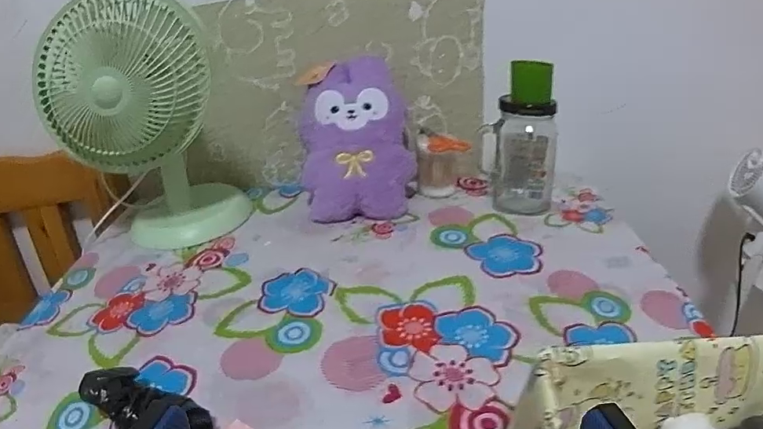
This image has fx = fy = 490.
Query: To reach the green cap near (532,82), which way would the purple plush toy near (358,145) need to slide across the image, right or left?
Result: right
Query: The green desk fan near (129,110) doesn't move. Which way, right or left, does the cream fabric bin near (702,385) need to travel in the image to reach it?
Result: left
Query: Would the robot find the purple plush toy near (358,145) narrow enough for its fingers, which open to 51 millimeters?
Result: No.
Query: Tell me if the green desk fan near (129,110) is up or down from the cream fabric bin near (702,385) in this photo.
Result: up
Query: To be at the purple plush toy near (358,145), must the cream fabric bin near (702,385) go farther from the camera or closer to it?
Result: farther
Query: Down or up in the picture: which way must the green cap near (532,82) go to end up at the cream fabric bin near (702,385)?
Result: down
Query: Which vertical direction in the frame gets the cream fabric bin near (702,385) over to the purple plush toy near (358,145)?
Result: up
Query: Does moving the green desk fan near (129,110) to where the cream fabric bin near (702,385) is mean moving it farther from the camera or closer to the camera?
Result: closer
